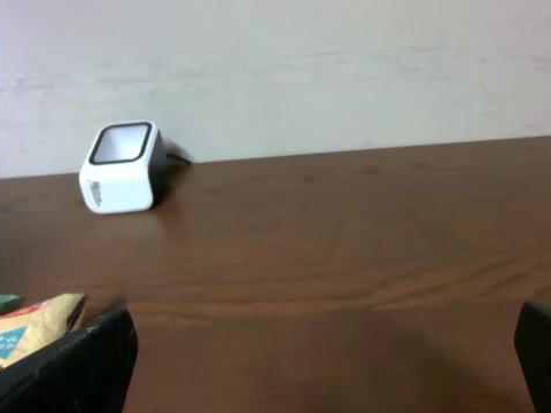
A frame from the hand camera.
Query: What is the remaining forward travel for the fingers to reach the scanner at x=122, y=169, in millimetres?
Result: It's 358 millimetres.
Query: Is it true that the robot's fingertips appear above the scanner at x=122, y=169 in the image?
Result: No.
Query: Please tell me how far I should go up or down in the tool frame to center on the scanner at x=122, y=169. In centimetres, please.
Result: It's 7.7 centimetres down.
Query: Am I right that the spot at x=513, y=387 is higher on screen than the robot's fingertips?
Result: No.
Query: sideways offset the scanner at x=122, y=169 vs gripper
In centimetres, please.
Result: 24.4 centimetres left or so.
